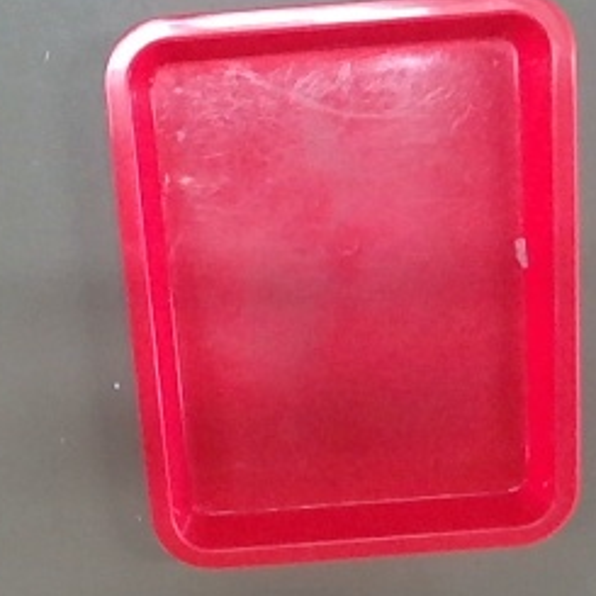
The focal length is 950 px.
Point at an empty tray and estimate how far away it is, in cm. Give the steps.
Location: (361, 278)
Opposite edges: (334, 6), (382, 553)
Size in the image = sqrt((382 - 334)^2 + (553 - 6)^2) = 549 px
Real size ≈ 33.2 cm
Distance = focal length * real size / size in the image = 950 * 33.2 / 549 = 57.4 cm
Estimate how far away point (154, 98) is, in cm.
55.6
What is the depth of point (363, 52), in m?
0.55
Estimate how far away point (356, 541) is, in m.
0.59
